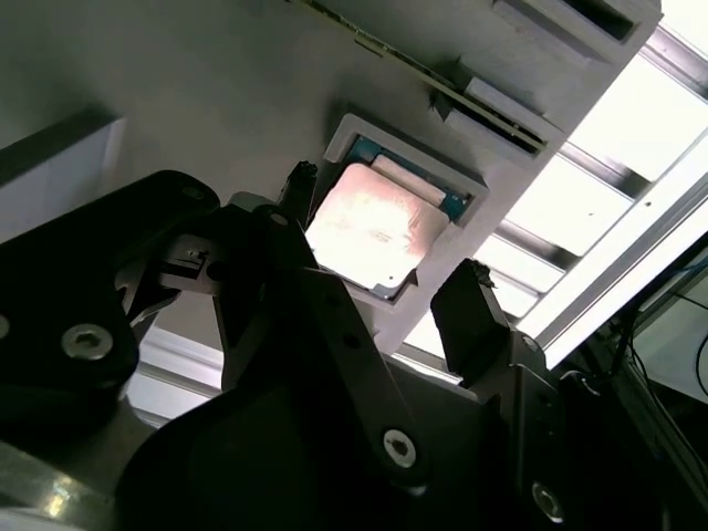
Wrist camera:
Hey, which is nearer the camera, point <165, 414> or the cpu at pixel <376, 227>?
The cpu at pixel <376, 227>.
